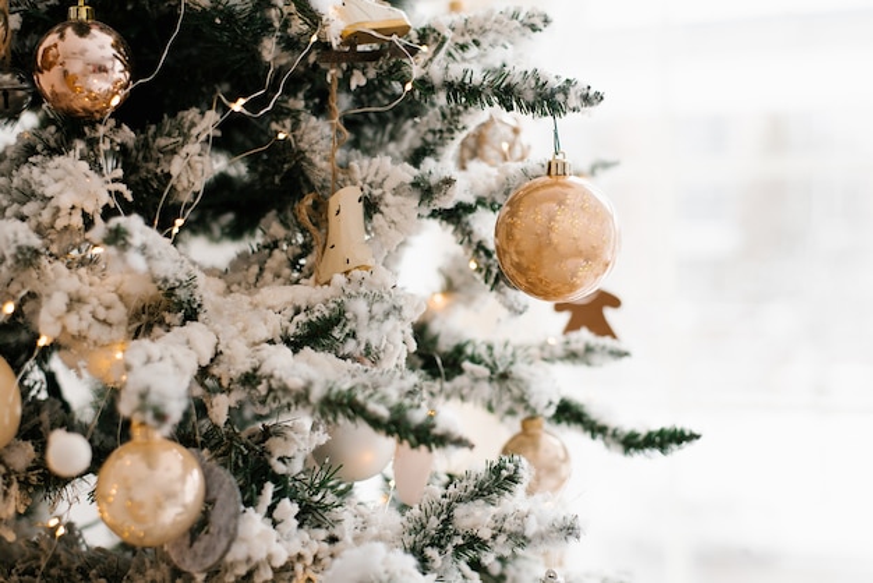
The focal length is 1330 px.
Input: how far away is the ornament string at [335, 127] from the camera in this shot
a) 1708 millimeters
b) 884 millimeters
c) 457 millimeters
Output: b)
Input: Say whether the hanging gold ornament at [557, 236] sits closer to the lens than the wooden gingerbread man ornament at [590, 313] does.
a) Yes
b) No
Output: a)
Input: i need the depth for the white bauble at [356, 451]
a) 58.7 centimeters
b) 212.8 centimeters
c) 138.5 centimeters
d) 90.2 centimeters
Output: d)
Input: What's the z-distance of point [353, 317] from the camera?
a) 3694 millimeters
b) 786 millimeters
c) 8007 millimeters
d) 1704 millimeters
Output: b)
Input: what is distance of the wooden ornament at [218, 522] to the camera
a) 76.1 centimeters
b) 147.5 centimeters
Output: a)
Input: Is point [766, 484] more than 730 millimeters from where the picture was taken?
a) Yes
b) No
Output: a)
